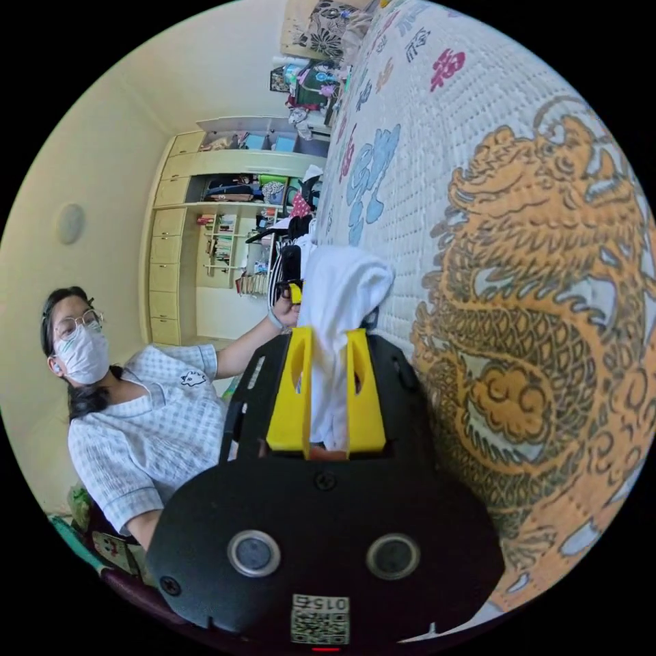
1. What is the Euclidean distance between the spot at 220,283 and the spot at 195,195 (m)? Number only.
1.5
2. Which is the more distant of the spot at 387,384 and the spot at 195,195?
spot at 195,195
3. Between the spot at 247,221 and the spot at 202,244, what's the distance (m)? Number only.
0.9
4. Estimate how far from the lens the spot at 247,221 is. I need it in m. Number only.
2.5
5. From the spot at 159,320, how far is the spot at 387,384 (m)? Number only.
3.6
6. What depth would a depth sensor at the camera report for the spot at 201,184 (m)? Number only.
2.0
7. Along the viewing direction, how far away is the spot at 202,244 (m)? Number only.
2.6
